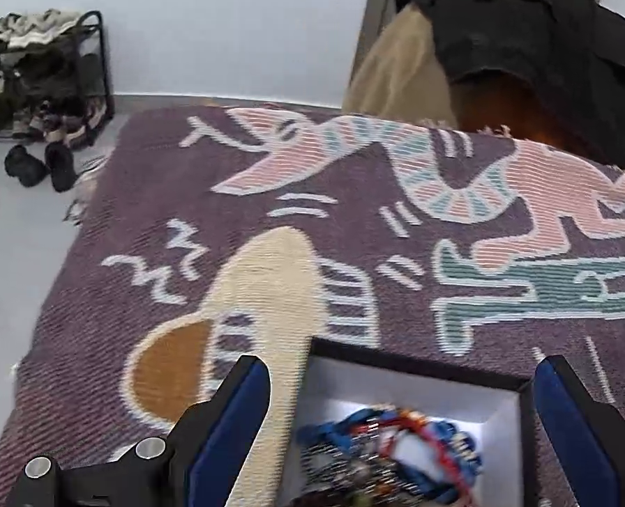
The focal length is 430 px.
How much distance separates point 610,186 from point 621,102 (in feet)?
0.860

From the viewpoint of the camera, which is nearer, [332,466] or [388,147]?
[332,466]

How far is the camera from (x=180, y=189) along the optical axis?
0.316m

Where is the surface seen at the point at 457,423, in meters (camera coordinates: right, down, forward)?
(0.073, 0.091, 0.205)

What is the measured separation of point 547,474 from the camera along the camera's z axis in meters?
0.192

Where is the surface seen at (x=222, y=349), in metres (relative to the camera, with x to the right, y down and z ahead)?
(-0.052, 0.053, 0.236)

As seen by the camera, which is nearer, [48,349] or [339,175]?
[48,349]

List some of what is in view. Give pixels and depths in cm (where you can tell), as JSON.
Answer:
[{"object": "shoe rack", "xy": [40, 76]}, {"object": "patterned purple blanket", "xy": [326, 251], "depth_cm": 29.3}]

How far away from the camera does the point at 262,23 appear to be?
1.425 metres

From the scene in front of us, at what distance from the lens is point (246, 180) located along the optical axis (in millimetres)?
333

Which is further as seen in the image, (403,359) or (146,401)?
(146,401)

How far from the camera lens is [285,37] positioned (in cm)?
147.2

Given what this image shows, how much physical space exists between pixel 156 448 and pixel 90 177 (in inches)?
13.28

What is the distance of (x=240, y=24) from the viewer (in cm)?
142.6

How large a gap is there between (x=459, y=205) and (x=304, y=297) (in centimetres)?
16.1

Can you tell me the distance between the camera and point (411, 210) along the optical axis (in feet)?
1.084

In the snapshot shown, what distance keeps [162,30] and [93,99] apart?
1.268 ft

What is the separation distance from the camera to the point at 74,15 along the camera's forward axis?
1.269 metres
